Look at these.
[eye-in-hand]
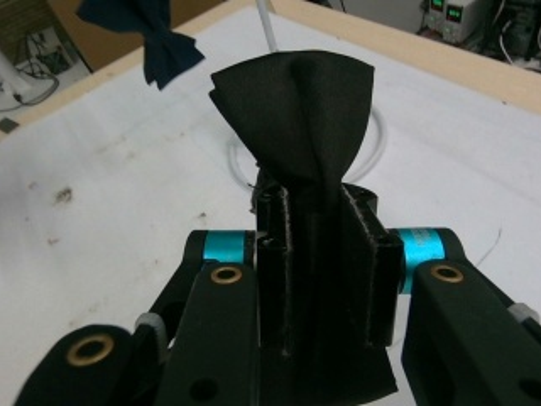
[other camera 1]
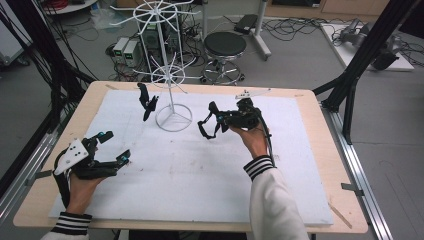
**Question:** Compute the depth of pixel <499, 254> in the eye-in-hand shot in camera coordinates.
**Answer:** 21.8cm

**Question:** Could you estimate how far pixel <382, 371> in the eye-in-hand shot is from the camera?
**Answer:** 8.7cm

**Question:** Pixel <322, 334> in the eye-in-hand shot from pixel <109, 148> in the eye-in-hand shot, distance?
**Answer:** 36.5cm

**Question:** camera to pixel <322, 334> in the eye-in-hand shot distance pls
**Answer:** 8.3cm

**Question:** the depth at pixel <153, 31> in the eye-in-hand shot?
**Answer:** 24.9cm

